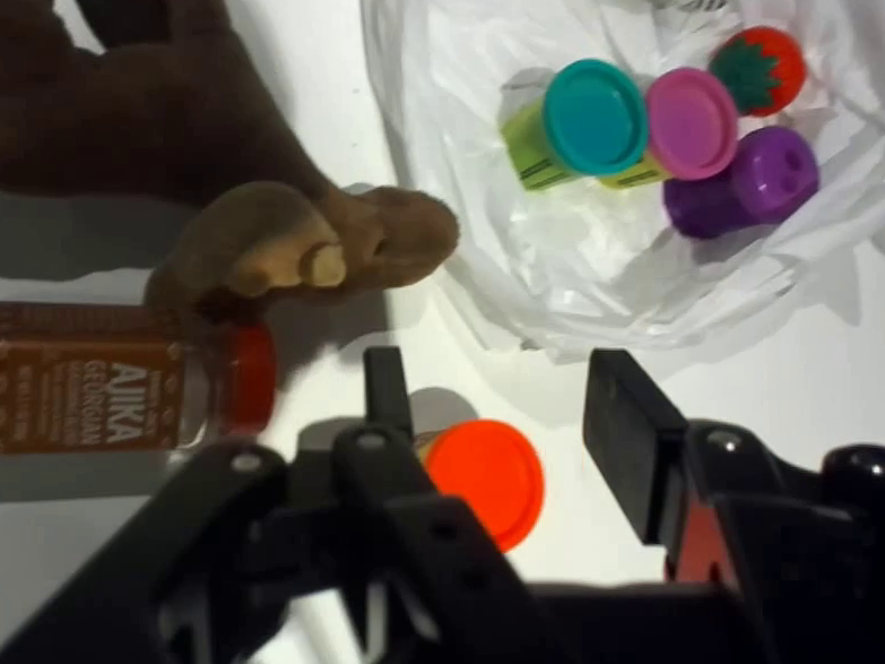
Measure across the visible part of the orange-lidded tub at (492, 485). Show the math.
Real span ~ 5.0 cm
Edge pixels: (446, 429), (538, 517)
Span in the image = sqrt((538 - 446)**2 + (517 - 429)**2) = 127 px
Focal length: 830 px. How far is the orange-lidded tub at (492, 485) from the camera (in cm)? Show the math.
Distance from the camera = focal length * real span / span in the image = 830 * 5.0 / 127 = 32.7 cm
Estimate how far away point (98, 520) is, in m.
0.316
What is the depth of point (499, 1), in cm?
40.4
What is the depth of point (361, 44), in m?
0.380
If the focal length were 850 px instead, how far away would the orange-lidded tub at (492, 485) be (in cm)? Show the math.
Distance from the camera = focal length * real span / span in the image = 850 * 5.0 / 127 = 33.5 cm
